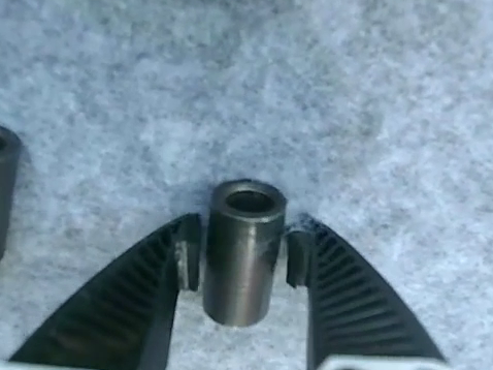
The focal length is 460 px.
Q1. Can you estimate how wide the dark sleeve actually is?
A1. Around 1.7 centimetres.

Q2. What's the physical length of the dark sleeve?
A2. Around 3.5 centimetres.

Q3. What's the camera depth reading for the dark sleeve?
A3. Around 10.3 centimetres.

